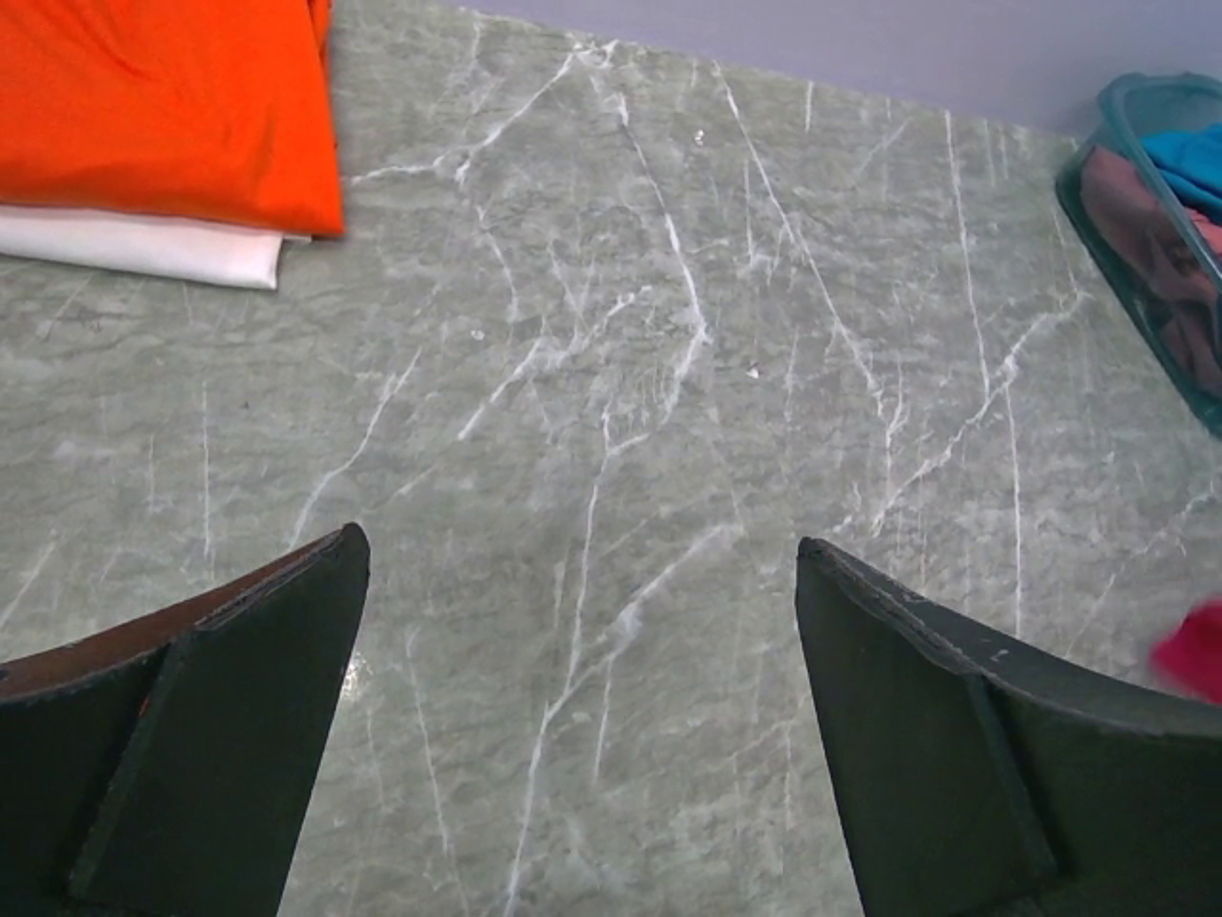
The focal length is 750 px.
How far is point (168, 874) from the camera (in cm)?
8.5
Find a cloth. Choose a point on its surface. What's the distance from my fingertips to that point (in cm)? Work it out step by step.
Where the fingertips would meet: pixel (578, 552), depth ≈ 14.9 cm
Cloth: pixel (163, 247), depth ≈ 37.0 cm
Ahead = object depth - fingertip depth = 37.0 - 14.9 = 22.1 cm
Right of the fingertips ≈ -21.7 cm
Down from the fingertips ≈ -12.6 cm
Total distance = √(ahead² + right² + down²) = √(22.1² + (-21.7)² + (-12.6)²) = 33.4 cm
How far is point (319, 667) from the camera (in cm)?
12.7
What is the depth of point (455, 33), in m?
0.515
